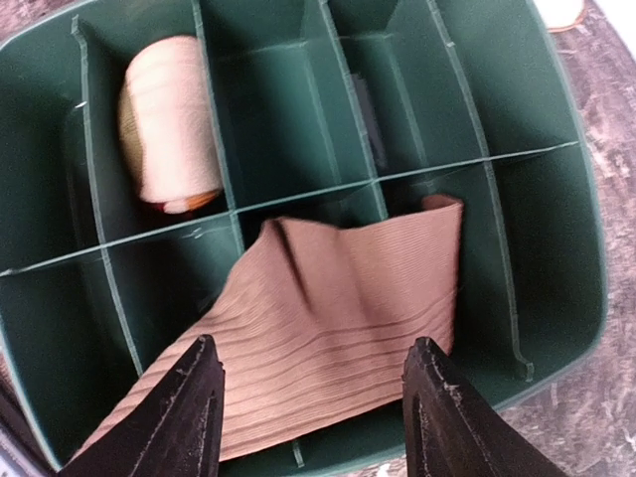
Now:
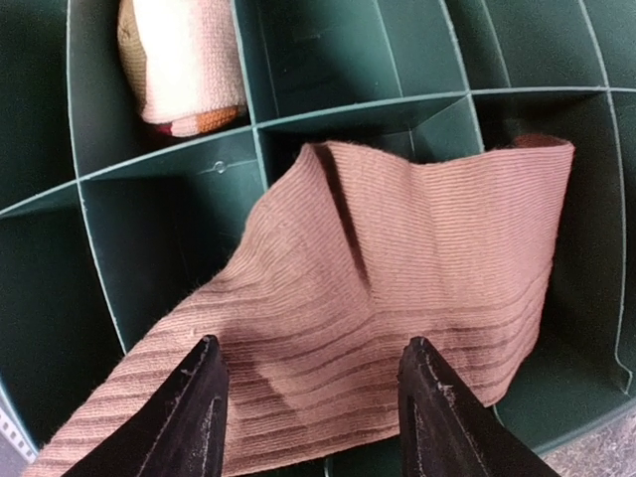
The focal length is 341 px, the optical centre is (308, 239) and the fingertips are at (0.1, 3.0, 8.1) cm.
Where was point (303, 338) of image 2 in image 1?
[272, 351]
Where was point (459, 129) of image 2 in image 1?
[371, 203]
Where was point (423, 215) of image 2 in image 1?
[348, 264]
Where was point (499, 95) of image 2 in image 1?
[399, 178]
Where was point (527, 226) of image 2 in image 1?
[423, 265]
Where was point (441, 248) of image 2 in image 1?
[361, 286]
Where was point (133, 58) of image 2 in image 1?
[132, 149]
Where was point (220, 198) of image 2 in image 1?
[198, 254]
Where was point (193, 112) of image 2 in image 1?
[182, 196]
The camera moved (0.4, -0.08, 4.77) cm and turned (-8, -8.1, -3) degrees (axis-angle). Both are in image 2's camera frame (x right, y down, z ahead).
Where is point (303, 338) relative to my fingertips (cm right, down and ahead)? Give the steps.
In image 1: (272, 351)
Lens distortion: too large to triangulate
Depth: about 9.0 cm
Right of the camera = (x - centre x) * depth / focal length = (303 - 308) * 9.0 / 341 = -0.1 cm
Down from the camera = (y - centre y) * depth / focal length = (338 - 239) * 9.0 / 341 = 2.6 cm
From the fingertips = (right, down, depth) - fingertips = (-0.1, 2.6, 9.0) - (0.1, 3.0, 8.1) = (-0.2, -0.4, 0.9) cm
Between the fingers? maybe
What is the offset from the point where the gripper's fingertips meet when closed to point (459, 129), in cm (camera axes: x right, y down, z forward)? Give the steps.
In image 1: (371, 203)
Lens distortion: too large to triangulate
Depth: about 9.1 cm
Right of the camera: about 4.5 cm
Down from the camera: about -3.3 cm
From the fingertips = (right, down, depth) - fingertips = (4.5, -3.3, 9.1) - (0.1, 3.0, 8.1) = (4.4, -6.3, 1.0) cm
Between the fingers? no
